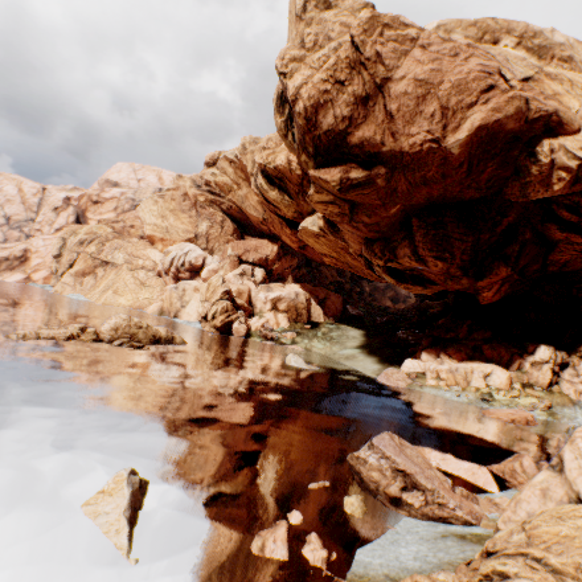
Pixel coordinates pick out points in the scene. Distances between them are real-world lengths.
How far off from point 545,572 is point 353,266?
55.5 m

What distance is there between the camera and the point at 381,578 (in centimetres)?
1180

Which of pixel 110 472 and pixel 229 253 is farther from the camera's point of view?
pixel 229 253

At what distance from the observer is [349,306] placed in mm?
76734

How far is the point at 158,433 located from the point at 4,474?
22.1ft

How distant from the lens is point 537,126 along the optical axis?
3491cm

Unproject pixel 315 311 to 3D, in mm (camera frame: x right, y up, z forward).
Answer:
(3978, -3386, 71507)

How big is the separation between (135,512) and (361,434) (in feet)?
51.1

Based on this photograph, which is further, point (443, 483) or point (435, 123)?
point (435, 123)

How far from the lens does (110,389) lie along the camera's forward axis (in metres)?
25.1

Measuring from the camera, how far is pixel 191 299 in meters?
70.0

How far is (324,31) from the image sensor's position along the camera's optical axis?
40.5 meters

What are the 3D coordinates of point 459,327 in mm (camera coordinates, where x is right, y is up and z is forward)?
(19179, -4110, 49209)

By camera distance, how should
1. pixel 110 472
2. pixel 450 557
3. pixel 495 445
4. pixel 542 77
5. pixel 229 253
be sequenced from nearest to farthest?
pixel 450 557 < pixel 110 472 < pixel 495 445 < pixel 542 77 < pixel 229 253

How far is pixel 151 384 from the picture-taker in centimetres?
2788

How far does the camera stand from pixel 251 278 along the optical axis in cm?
7097

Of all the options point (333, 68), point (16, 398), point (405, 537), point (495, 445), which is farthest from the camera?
point (333, 68)

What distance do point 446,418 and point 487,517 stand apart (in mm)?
18043

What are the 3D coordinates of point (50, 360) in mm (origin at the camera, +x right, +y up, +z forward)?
(-16931, -4861, 29255)

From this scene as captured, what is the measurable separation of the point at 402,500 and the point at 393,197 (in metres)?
28.9

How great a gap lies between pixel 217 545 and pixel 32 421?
445 inches

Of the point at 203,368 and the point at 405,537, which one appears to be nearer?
the point at 405,537

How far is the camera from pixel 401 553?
13.1m
